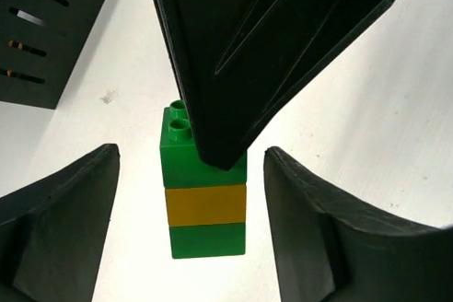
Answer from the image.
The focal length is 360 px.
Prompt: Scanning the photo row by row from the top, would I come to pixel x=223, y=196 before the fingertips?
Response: no

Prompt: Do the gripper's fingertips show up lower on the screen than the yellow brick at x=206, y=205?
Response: no

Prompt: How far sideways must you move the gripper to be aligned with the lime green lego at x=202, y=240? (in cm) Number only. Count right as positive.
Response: +0.6

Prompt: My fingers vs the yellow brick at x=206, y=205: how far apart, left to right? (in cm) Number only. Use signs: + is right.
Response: +0.8

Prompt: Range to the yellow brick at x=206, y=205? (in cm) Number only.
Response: 13.8

